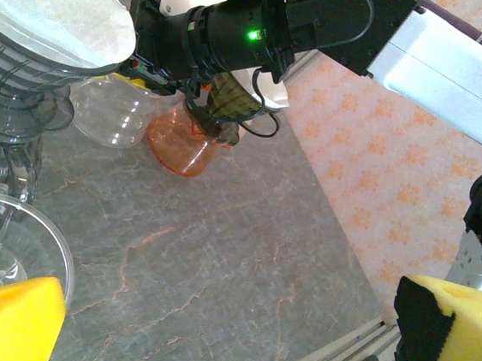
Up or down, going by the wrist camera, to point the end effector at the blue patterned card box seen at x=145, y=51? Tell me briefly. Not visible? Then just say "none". none
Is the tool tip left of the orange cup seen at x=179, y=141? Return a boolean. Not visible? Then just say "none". False.
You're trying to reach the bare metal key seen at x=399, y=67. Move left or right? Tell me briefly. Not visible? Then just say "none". none
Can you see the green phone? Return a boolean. False
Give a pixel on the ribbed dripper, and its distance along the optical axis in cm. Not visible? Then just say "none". x=6, y=62, 18.3 cm
